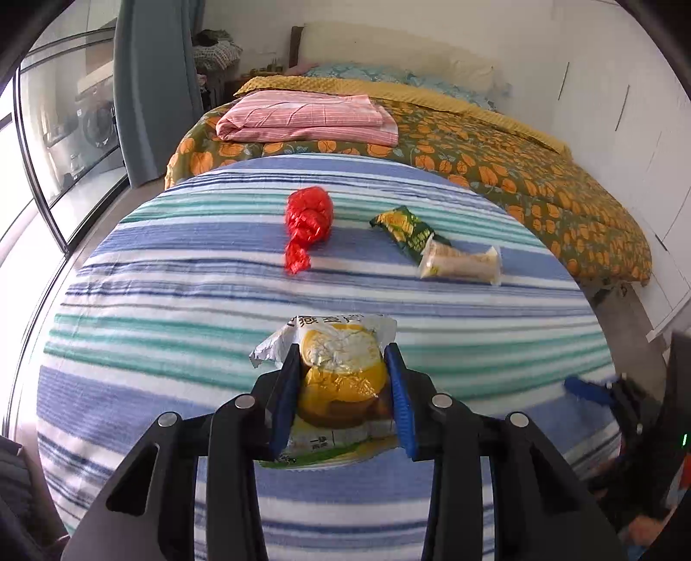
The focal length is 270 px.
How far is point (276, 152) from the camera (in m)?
0.419
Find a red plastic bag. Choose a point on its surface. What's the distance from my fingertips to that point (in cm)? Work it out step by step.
Where the fingertips would meet: at (344, 357), depth ≈ 13.1 cm
Red plastic bag: at (308, 220), depth ≈ 23.6 cm
Ahead = object depth − fingertip depth = 23.6 − 13.1 = 10.5 cm
Right of the fingertips ≈ -3.4 cm
Down from the fingertips ≈ -9.7 cm
Total distance = √(ahead² + right² + down²) = √(10.5² + (-3.4)² + (-9.7)²) = 14.7 cm
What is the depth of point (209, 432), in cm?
6.5
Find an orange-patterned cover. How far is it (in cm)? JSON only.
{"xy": [518, 173], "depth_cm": 50.2}
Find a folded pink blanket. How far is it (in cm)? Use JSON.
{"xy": [302, 119], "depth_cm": 40.9}
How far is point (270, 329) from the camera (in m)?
0.192
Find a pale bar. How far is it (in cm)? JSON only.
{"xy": [460, 263], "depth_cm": 23.7}
